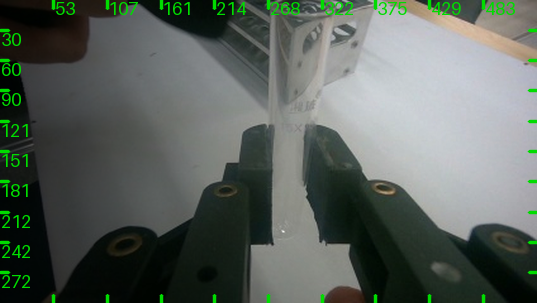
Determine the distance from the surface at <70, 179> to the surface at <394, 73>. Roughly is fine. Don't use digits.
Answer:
Three hundred twenty-seven millimetres.
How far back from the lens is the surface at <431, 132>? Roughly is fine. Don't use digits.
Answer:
Two hundred forty-nine millimetres.
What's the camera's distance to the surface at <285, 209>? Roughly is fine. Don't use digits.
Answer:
One hundred two millimetres.
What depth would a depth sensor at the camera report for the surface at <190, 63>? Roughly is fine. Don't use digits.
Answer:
Three hundred nine millimetres.
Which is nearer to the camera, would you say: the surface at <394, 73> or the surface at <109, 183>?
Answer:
The surface at <109, 183>.
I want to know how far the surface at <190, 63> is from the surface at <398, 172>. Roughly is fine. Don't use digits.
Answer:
Two hundred forty-one millimetres.
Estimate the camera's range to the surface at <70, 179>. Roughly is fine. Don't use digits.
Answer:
Two hundred six millimetres.
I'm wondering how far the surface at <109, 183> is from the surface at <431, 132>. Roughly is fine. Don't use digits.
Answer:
Two hundred seventy-four millimetres.
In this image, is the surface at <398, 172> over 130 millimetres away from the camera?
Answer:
Yes.
